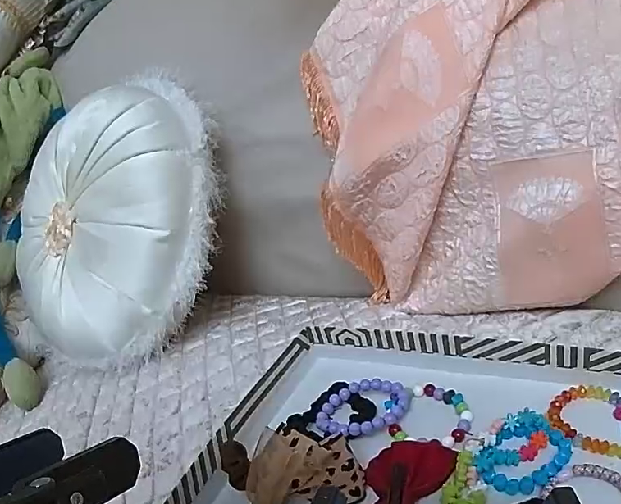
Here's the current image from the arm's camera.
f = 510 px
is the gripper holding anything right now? nothing that can be seen
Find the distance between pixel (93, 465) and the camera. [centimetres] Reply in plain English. From where the picture was taken, pixel (93, 465) is about 14.8 cm away.
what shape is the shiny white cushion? it's round, with pleats gathered in toward the center.
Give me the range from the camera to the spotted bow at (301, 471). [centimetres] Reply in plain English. The scene depth at the spotted bow at (301, 471) is 27.7 cm.
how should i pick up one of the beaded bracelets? grip it gently by a few beads and lift slowly so it doesn't snag on the others or get overstretched.
